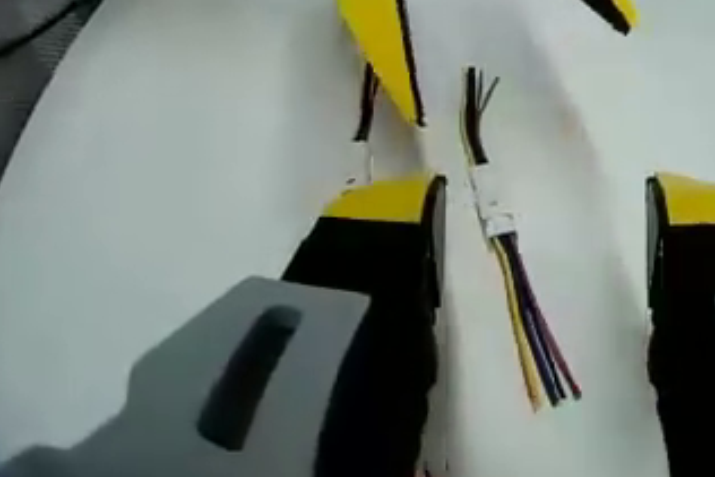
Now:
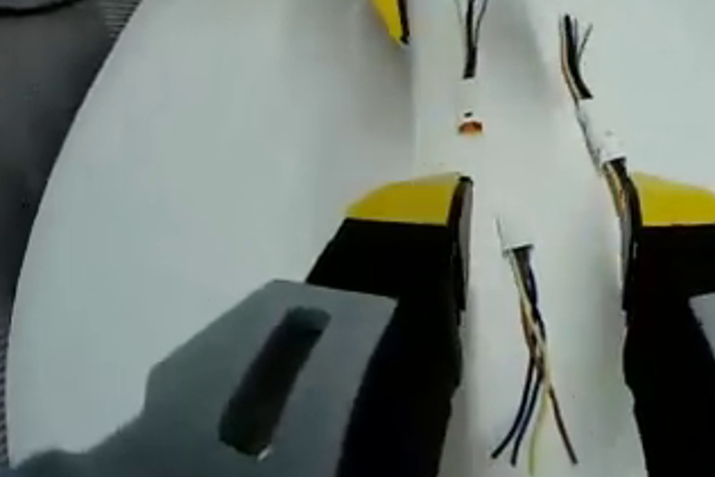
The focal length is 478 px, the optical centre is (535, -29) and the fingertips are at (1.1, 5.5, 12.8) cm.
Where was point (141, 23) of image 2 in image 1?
[79, 59]
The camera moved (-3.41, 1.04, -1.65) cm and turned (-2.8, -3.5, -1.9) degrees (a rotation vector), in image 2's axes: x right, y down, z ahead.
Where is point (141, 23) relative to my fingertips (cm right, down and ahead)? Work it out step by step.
Same point in image 1: (79, 59)
Lens distortion: too large to triangulate
Depth by eye ~ 20.7 cm
Right of the camera ~ -23.0 cm
Down from the camera ~ 3.1 cm
Offset = (right, down, depth) - fingertips = (-23.0, 3.1, 20.7) - (1.1, 5.5, 12.8) = (-24.1, -2.4, 7.9) cm
Between the fingers? no
